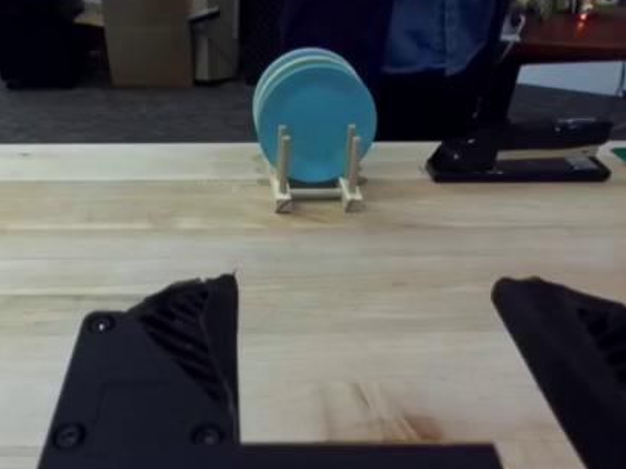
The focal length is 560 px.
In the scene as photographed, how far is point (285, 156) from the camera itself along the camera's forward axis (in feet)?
1.76

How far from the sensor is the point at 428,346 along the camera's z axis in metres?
0.41

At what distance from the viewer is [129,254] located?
471 mm

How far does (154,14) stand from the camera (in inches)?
115.51

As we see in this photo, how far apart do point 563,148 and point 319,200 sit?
0.26 m

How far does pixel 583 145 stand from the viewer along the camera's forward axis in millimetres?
611

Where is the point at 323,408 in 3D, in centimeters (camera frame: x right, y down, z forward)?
(0.6, 11.1, 35.9)

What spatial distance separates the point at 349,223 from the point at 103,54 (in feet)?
11.32

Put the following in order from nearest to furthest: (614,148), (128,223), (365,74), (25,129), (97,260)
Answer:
(97,260)
(128,223)
(614,148)
(365,74)
(25,129)

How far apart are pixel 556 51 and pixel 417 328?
4.004 ft

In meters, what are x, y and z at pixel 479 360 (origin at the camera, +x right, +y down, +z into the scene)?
(0.113, 0.088, 0.405)

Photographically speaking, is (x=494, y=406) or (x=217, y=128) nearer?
(x=494, y=406)

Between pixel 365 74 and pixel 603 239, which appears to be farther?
pixel 365 74

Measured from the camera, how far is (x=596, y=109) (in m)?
2.77

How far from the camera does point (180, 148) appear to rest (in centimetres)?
64.1

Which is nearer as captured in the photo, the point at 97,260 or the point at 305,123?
the point at 97,260

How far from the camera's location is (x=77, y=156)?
0.61 metres

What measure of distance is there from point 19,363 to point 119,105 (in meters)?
2.82

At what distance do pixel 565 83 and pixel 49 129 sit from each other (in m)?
2.55

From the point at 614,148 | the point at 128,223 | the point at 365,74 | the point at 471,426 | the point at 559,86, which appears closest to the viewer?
the point at 471,426

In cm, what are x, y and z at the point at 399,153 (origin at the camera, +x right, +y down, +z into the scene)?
(9.7, -9.3, 66.4)

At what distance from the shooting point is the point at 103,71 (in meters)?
3.34

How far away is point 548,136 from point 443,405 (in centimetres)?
35.1
